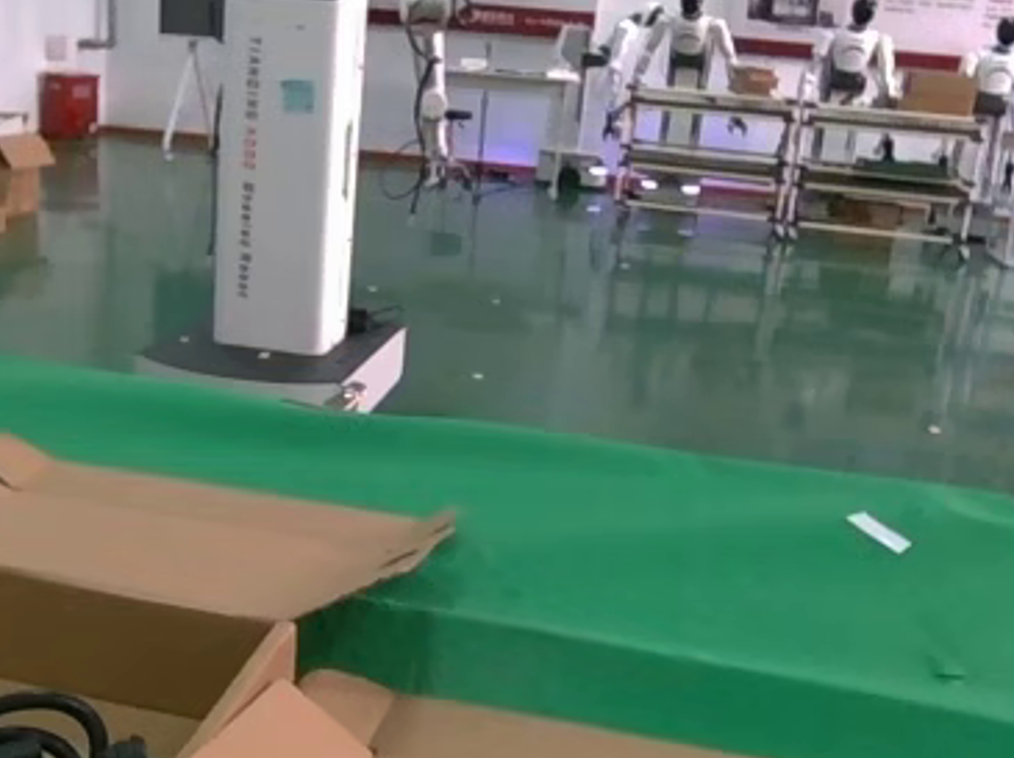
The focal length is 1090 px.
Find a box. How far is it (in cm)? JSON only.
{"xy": [934, 93], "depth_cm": 563.9}
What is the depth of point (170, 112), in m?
6.786
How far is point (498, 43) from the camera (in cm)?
637.2
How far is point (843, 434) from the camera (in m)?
3.119
